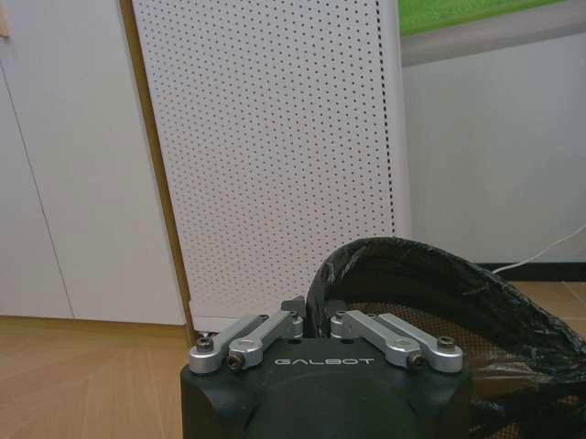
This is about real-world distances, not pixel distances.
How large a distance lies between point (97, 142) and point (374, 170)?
2.197ft

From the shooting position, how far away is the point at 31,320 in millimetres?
1210

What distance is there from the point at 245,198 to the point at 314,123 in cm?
22.2

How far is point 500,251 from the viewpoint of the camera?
3.612ft

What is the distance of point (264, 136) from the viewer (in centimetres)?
74.1

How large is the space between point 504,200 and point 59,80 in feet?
4.074

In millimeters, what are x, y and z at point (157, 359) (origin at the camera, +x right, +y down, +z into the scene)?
(-352, 353, 922)

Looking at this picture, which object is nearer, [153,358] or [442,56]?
[153,358]

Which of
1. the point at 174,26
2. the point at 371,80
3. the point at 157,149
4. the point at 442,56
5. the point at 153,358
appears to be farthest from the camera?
the point at 442,56

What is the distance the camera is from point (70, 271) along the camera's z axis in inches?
40.15

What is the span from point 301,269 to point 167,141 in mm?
422

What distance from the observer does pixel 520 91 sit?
981 millimetres

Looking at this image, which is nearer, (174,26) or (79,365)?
(174,26)

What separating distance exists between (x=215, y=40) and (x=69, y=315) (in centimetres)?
89.6

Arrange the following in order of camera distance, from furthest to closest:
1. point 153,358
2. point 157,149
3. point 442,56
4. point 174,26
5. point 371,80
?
point 442,56 → point 153,358 → point 157,149 → point 174,26 → point 371,80

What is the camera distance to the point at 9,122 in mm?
949

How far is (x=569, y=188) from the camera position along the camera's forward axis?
39.43 inches

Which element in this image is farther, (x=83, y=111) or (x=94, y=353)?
(x=94, y=353)

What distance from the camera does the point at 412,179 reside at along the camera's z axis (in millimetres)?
1131

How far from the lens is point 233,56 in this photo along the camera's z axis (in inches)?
28.30

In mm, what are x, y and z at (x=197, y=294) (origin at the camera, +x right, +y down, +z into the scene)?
(-245, 181, 905)

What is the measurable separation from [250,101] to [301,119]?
0.115 m

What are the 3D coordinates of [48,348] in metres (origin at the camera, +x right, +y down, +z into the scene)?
(-0.729, 0.372, 1.053)
